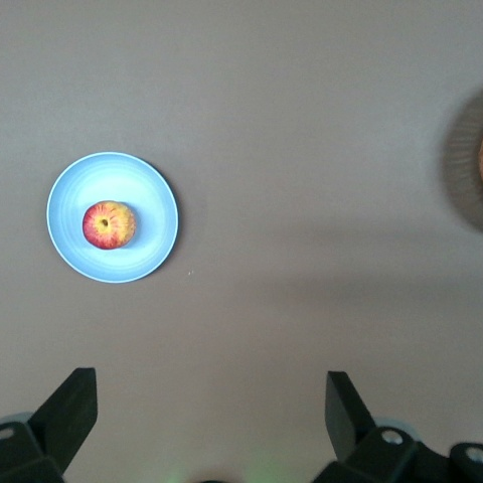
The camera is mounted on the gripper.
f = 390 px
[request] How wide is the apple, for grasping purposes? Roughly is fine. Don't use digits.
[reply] Seven centimetres
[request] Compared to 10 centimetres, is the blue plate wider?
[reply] Yes
